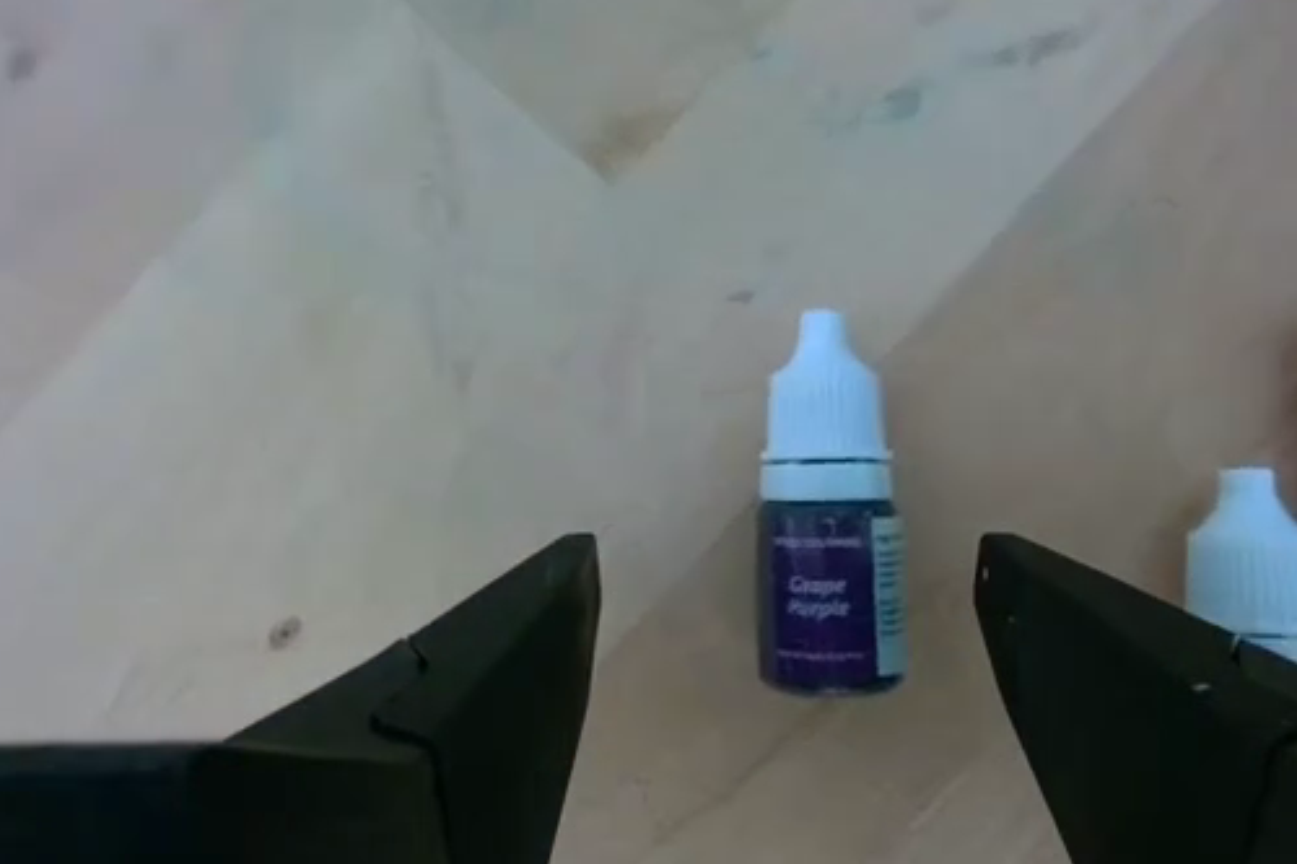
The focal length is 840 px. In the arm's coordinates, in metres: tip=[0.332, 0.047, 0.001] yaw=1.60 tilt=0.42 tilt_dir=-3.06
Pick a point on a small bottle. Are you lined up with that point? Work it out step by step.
Small bottle: at (831, 528)
Going straight down, the gripper lands at: (784, 562)
Gap right in the picture ≈ 0.005 m
Gap up in the picture ≈ 0.005 m
Picture right, in the arm's axes = (cos(yaw), sin(yaw)) = (cos(1.60), sin(1.60)) = (-0.029, 1.000)
Picture up, in the arm's axes = (-sin(yaw), cos(yaw)) = (-1.000, -0.029)
Move = gap right · picture right + gap up · picture up = 0.005 · (-0.029, 1.000) + 0.005 · (-1.000, -0.029) = (-0.005, 0.005) m
New position = tip + move = (0.332, 0.047) + (-0.005, 0.005) = (0.327, 0.052) m
Distance to move = √((-0.005)² + 0.005²) = 0.007 m
Lined up (within 0.02 m)? 0.007 < 0.02, so yes
